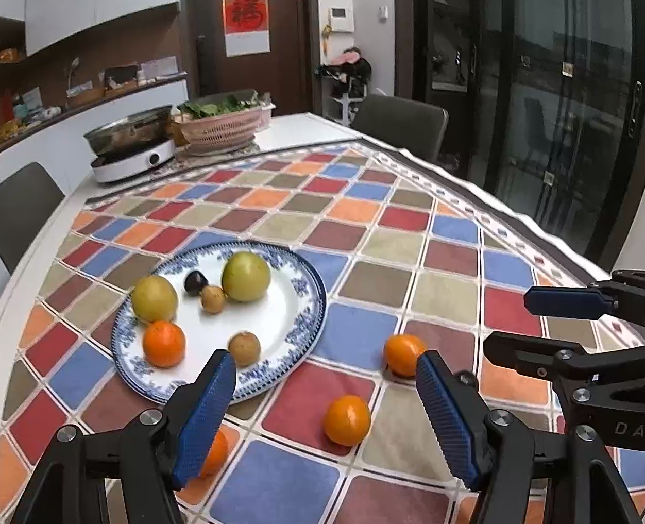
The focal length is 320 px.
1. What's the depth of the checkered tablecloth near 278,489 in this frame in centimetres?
roughly 16.5 centimeters
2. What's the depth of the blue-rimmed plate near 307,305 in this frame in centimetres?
roughly 28.9 centimeters
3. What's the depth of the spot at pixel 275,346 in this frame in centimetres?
roughly 25.6 centimeters
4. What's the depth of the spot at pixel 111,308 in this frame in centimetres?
roughly 30.6 centimeters
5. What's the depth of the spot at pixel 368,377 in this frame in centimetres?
roughly 23.5 centimeters
